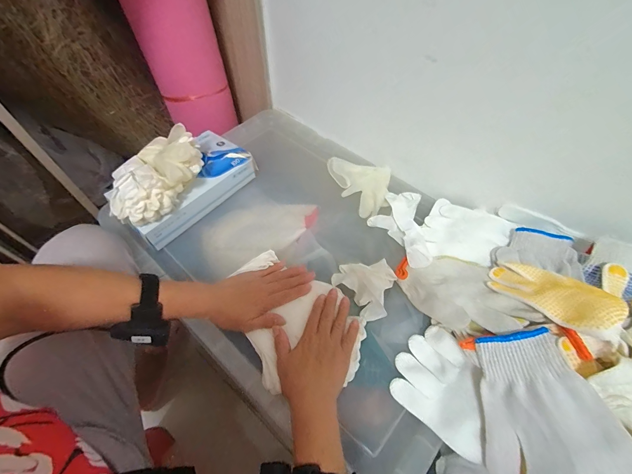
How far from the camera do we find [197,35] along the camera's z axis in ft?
2.176

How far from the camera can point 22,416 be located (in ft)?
0.919

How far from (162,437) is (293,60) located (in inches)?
37.24

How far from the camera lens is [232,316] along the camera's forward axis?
442mm

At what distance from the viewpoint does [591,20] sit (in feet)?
2.068

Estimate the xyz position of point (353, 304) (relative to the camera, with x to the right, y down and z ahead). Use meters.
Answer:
(0.062, 0.112, 0.496)

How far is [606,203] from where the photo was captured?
0.725m

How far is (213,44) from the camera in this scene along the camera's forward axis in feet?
2.272

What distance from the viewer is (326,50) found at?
715 millimetres

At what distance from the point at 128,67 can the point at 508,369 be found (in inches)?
36.57

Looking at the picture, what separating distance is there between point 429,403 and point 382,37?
759 mm

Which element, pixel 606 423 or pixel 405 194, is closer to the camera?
pixel 606 423

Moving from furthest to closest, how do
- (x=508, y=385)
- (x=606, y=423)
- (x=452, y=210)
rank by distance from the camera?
1. (x=452, y=210)
2. (x=508, y=385)
3. (x=606, y=423)

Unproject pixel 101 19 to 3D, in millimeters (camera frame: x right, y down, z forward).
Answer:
(-441, -446, 616)

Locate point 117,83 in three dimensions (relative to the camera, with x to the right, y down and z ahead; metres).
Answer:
(-0.460, -0.355, 0.694)

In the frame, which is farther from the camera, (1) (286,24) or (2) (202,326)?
(1) (286,24)

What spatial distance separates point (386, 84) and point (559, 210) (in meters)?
0.554

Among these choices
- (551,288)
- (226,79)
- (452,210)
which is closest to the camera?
(551,288)

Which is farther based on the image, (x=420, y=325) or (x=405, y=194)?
(x=405, y=194)

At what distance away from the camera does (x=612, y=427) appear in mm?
282

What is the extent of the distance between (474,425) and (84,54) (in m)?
0.924

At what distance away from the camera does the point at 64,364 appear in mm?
419

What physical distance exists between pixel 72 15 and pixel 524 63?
0.965m
